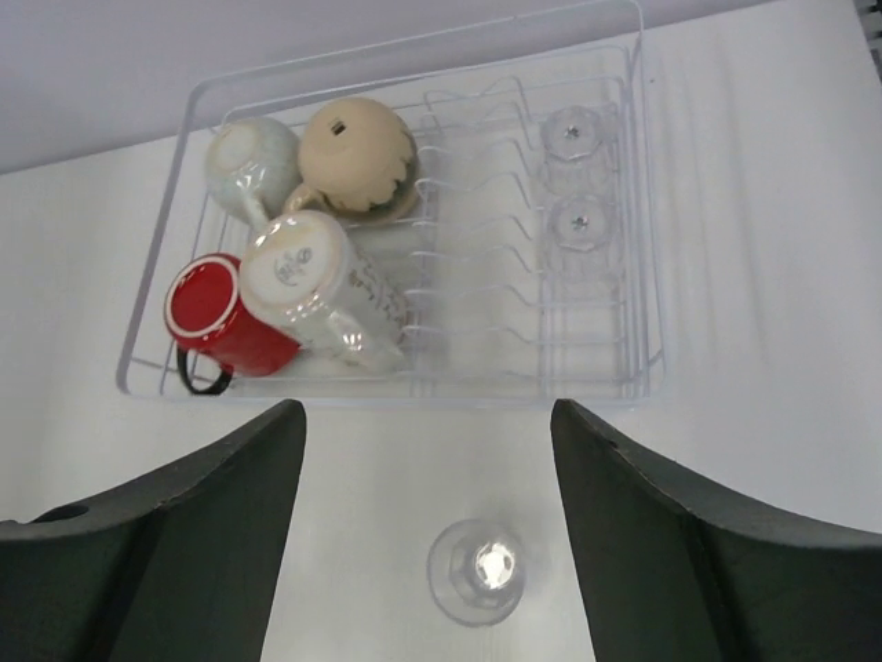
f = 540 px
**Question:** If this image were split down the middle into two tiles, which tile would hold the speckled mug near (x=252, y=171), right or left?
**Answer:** Left

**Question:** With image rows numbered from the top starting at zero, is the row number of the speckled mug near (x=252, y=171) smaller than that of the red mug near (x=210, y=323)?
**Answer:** Yes

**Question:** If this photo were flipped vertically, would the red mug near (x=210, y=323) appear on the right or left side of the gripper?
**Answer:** Left

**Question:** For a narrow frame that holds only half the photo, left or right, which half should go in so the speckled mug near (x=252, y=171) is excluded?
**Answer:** Right

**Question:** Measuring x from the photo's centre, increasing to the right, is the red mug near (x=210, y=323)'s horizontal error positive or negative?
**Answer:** Negative

